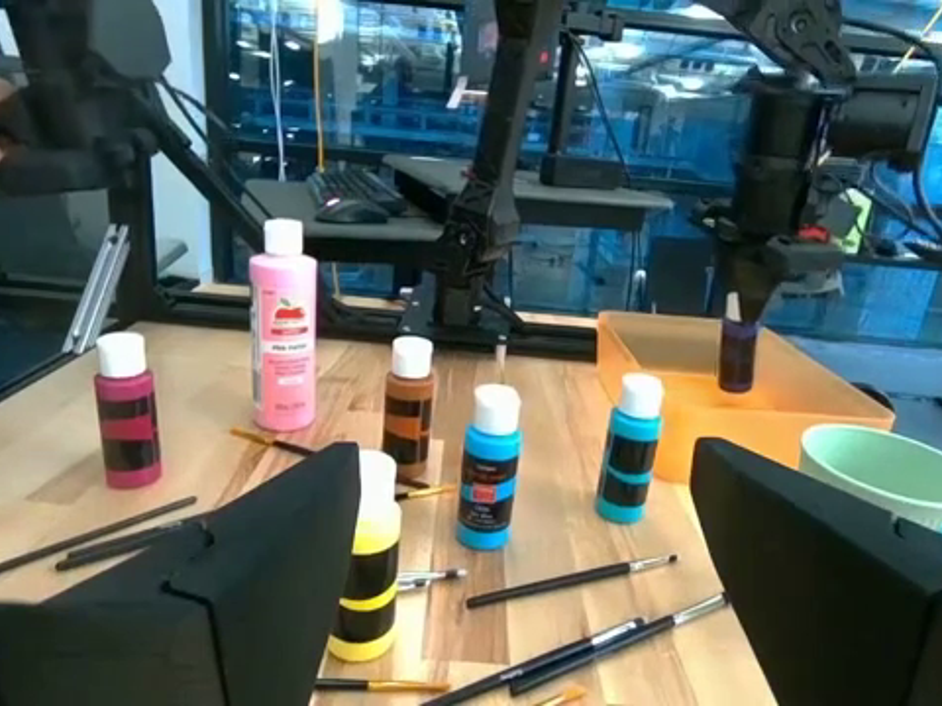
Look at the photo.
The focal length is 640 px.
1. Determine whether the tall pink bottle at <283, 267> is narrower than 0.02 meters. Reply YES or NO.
NO
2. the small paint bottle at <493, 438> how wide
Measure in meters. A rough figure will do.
Just about 0.03 meters.
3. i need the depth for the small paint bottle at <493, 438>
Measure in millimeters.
Looks like 363 millimeters.
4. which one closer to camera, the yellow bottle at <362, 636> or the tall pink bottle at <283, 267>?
It's the yellow bottle.
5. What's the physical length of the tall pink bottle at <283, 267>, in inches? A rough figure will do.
6 inches end to end.
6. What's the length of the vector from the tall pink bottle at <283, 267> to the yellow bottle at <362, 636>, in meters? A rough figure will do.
Around 0.27 meters, point to point.
